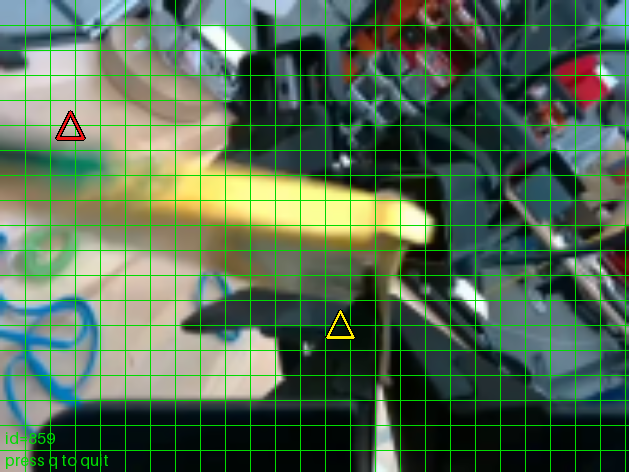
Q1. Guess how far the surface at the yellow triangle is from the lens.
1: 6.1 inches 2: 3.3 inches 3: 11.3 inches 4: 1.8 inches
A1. 2

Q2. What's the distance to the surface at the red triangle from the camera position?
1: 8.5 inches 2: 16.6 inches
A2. 2

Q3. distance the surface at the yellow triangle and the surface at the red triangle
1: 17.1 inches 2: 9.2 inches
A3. 1

